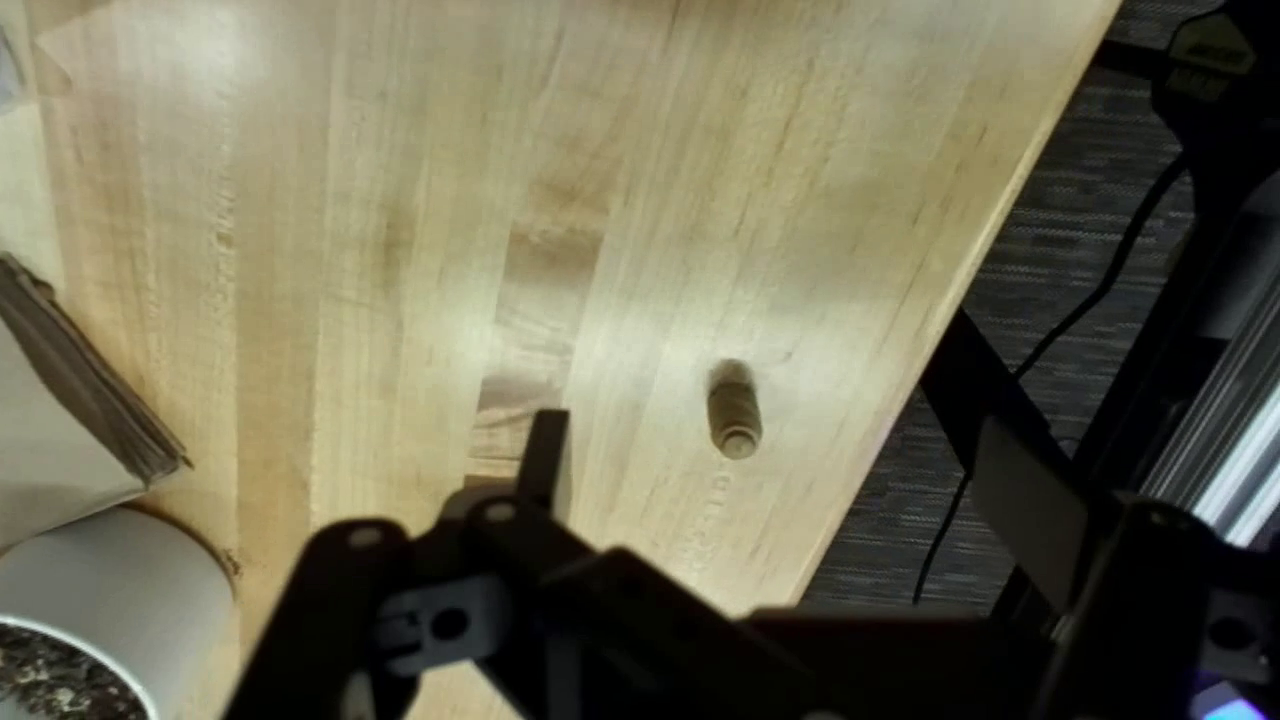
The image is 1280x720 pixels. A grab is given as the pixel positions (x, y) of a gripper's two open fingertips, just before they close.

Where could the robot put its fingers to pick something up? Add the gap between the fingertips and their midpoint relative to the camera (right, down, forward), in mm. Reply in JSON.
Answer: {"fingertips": [[729, 341], [740, 475]], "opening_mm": 49, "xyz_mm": [29, 16, 228]}

